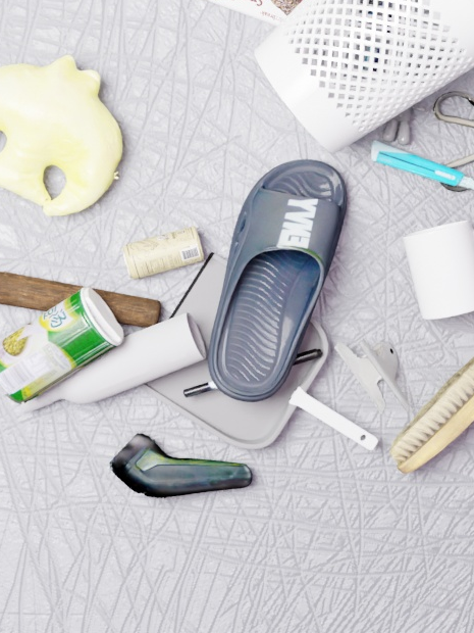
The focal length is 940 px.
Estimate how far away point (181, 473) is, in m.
0.962
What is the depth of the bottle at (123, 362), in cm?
96.8
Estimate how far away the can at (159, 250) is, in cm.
98.2
